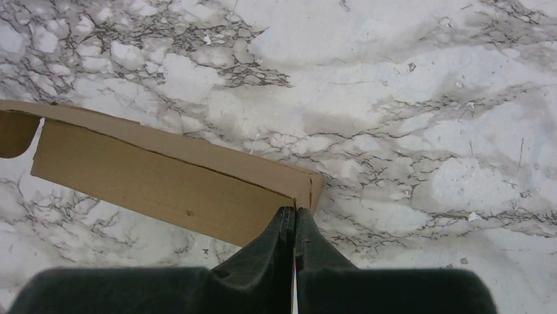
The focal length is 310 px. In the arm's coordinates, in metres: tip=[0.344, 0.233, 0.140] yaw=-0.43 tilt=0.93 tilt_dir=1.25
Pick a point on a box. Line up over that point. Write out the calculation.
Box: pixel (196, 184)
Spot straight below the gripper: (324, 204)
Offset right in the image: about -0.066 m
Offset up in the image: about 0.016 m
Image right, in the arm's axes = (cos(yaw), sin(yaw)) = (cos(-0.43), sin(-0.43)) = (0.909, -0.417)
Image up, in the arm's axes = (-sin(yaw), cos(yaw)) = (0.417, 0.909)
Move = offset right * image right + offset up * image up = -0.066 * (0.909, -0.417) + 0.016 * (0.417, 0.909) = (-0.053, 0.042) m
New position = tip + move = (0.344, 0.233) + (-0.053, 0.042) = (0.291, 0.275) m
Length of the move = sqrt((-0.053)^2 + 0.042^2) = 0.068 m
Lined up before the move (within 0.02 m)? 0.068 >= 0.02, so no
